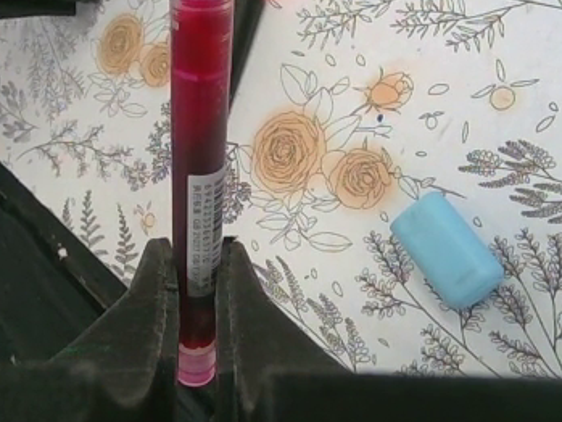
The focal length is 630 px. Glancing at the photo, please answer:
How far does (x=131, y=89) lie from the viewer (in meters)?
0.365

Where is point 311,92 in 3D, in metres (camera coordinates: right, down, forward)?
(0.014, -0.056, 0.297)

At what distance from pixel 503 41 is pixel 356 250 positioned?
0.102 metres

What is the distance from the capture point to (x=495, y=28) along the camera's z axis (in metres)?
0.256

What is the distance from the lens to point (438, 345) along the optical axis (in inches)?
9.89

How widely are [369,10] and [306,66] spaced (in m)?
0.038

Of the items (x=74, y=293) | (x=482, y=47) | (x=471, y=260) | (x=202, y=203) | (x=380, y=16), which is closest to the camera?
(x=202, y=203)

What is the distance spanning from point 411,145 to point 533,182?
1.94 inches

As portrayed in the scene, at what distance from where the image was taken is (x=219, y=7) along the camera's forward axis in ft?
0.300

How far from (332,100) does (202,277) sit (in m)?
0.185

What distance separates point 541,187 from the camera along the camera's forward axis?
239 millimetres

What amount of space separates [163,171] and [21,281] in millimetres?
138

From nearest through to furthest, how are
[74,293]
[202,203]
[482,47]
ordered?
1. [202,203]
2. [482,47]
3. [74,293]

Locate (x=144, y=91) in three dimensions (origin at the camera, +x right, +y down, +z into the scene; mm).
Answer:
(-80, -70, 359)

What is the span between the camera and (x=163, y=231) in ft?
1.101

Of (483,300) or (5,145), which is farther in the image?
(5,145)

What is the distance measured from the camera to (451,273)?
0.765 feet

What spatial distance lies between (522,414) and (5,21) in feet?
1.637

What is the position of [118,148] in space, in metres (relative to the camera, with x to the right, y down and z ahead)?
(-0.096, -0.037, 0.364)

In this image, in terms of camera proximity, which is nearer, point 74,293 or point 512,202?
point 512,202

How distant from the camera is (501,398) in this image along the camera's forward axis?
3.6 centimetres

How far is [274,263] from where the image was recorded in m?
0.295

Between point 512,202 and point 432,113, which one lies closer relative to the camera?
point 512,202
